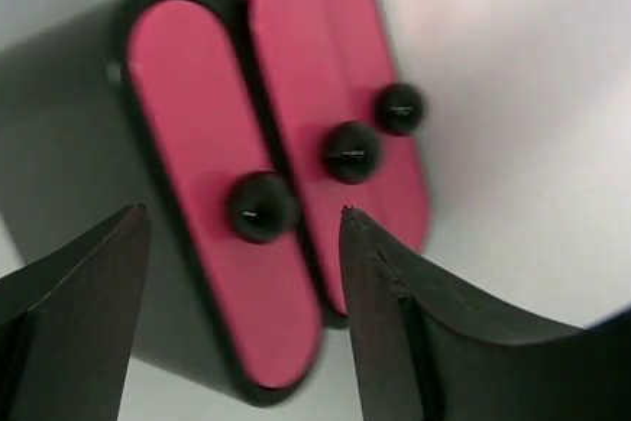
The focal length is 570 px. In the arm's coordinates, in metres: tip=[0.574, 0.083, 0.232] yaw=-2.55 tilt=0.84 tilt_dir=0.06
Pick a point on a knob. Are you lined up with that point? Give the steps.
Knob: pixel (264, 211)
Going straight down, the gripper lands at: (536, 49)
Gap right in the picture ≈ -0.039 m
Gap up in the picture ≈ -0.039 m
Picture right, in the arm's axes = (cos(yaw), sin(yaw)) = (cos(-2.55), sin(-2.55)) = (-0.830, -0.558)
Picture up, in the arm's axes = (-sin(yaw), cos(yaw)) = (0.558, -0.830)
Move = gap right × picture right + gap up × picture up = -0.039 × (-0.830, -0.558) + (-0.039) × (0.558, -0.830) = (0.011, 0.054) m
New position = tip + move = (0.574, 0.083) + (0.011, 0.054) = (0.585, 0.137) m
Distance to move = √(0.011² + 0.054²) = 0.055 m
Lined up (within 0.02 m)? 0.055 ≥ 0.02, so no
